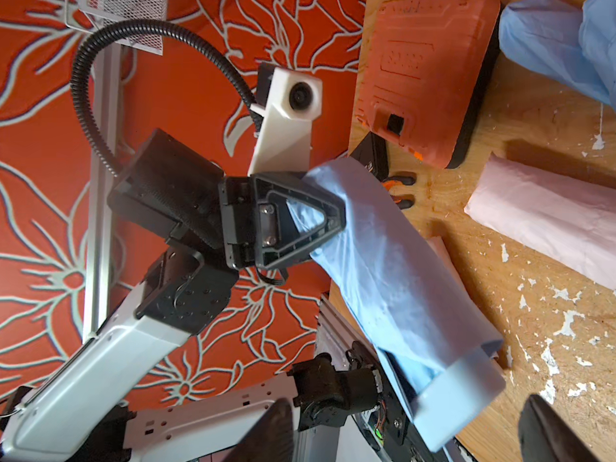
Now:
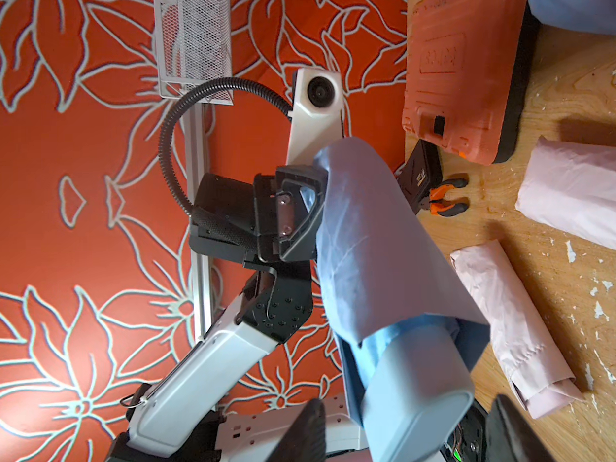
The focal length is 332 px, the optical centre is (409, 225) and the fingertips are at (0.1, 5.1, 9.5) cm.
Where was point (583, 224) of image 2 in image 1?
[523, 231]
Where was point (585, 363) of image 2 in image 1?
[507, 345]
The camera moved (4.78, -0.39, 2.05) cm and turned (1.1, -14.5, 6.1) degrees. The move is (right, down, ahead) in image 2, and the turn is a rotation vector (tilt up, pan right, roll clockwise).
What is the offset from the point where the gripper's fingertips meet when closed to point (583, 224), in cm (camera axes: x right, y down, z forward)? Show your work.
In image 1: (523, 231)
Lens distortion: small
Corrected for the turn = (523, 231) rotated by (-1.1, 14.5, -6.1) degrees = (629, 220)
Disparity in x = 629 - 583 = 46 px
Pixels from centre = 629 - 409 = 220 px
Depth = (focal length · move right - pixels from centre · move ahead) / disparity = (332 · 4.78 - 220 · 2.05) / 46 = (1586.96 - 451) / 46 = 1135.96 / 46 = 24.7 cm
Right of the camera = (x - centre x) · depth / focal length = (583 - 409) · 24.7 / 332 = 12.9 cm
Down from the camera = (y - centre y) · depth / focal length = (224 - 225) · 24.7 / 332 = -0.1 cm
Offset = (right, down, depth) - fingertips = (12.9, -0.1, 24.7) - (0.1, 5.1, 9.5) = (12.8, -5.2, 15.2) cm
Between the fingers? no
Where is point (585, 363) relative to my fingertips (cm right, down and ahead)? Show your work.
In image 1: (507, 345)
Lens distortion: small
Corrected for the turn = (507, 345) rotated by (-1.1, 14.5, -6.1) degrees = (624, 350)
Disparity in x = 624 - 585 = 39 px
Pixels from centre = 624 - 409 = 215 px
Depth = (focal length · move right - pixels from centre · move ahead) / disparity = (332 · 4.78 - 215 · 2.05) / 39 = (1586.96 - 440.75) / 39 = 1146.21 / 39 = 29.4 cm
Right of the camera ≈ 15.6 cm
Down from the camera ≈ 11.5 cm
Offset = (right, down, depth) - fingertips = (15.6, 11.5, 29.4) - (0.1, 5.1, 9.5) = (15.5, 6.4, 19.9) cm
Between the fingers? no
